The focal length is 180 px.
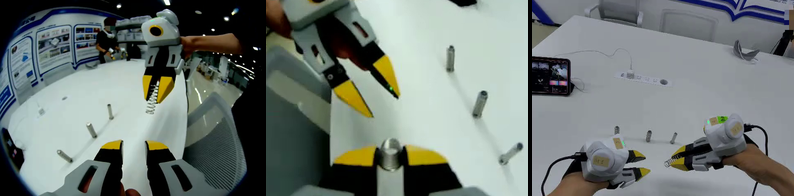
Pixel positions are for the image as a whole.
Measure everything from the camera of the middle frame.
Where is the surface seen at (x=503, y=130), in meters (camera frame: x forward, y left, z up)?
(0.244, -0.168, -0.059)

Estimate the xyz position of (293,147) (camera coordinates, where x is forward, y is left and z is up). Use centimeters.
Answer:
(28.4, 18.9, -10.1)

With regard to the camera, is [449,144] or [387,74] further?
[449,144]

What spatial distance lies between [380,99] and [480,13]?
0.386 metres

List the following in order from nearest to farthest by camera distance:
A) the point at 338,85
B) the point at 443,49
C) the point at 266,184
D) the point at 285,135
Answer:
the point at 338,85
the point at 266,184
the point at 285,135
the point at 443,49

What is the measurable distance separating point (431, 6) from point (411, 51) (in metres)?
0.234

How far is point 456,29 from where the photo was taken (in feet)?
1.358

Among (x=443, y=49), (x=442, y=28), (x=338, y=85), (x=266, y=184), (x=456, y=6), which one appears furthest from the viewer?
(x=456, y=6)

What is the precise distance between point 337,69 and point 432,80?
20.2 centimetres

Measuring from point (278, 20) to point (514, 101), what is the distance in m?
0.397

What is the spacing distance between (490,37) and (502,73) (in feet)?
0.392

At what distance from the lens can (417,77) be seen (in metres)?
0.344

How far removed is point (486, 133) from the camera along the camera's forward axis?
0.816 ft

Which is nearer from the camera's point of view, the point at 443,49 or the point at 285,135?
the point at 285,135

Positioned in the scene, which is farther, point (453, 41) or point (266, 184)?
point (453, 41)

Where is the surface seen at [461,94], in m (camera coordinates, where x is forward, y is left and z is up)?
(0.300, -0.114, 0.002)

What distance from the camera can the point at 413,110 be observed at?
0.301 meters

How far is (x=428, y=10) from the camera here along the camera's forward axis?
19.53 inches

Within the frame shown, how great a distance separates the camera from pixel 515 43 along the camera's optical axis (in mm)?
344

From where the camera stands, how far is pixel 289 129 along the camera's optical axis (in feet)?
0.941

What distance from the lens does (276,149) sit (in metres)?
0.250

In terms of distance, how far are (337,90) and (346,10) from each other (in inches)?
3.76

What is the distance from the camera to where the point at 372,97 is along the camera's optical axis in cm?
33.4
